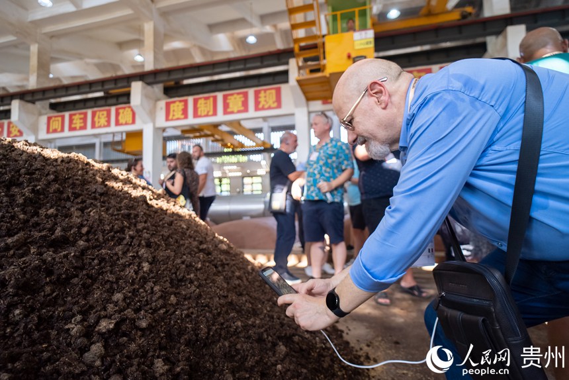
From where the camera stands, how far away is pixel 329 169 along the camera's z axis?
264 cm

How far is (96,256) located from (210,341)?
513 mm

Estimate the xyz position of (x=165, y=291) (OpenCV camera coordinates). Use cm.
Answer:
(-44, 38, 117)

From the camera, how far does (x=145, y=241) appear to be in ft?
4.44

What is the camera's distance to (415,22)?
6.59 meters

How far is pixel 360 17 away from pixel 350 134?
17.6ft

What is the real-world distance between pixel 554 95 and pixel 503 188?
0.86 feet

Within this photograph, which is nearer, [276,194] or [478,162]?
[478,162]

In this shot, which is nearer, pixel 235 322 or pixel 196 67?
pixel 235 322

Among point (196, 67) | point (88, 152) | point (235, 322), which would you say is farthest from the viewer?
point (88, 152)

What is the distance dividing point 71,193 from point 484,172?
155 cm

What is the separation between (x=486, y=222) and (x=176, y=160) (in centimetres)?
390

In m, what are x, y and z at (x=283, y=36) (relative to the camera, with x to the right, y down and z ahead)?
(-0.03, -5.38, 10.95)

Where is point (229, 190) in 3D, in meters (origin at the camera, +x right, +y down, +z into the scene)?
(-2.90, 0.02, 16.41)

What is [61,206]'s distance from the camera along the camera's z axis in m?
1.29

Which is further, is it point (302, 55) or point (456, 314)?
point (302, 55)

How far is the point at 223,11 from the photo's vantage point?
9.23 m

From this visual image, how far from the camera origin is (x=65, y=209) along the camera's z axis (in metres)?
1.28

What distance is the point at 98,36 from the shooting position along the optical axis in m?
10.5

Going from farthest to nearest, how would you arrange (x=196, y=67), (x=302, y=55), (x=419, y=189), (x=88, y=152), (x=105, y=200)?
(x=88, y=152) > (x=196, y=67) > (x=302, y=55) > (x=105, y=200) > (x=419, y=189)

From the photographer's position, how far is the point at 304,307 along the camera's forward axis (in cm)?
92

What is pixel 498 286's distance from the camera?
0.74 metres

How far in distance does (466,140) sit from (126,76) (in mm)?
8292
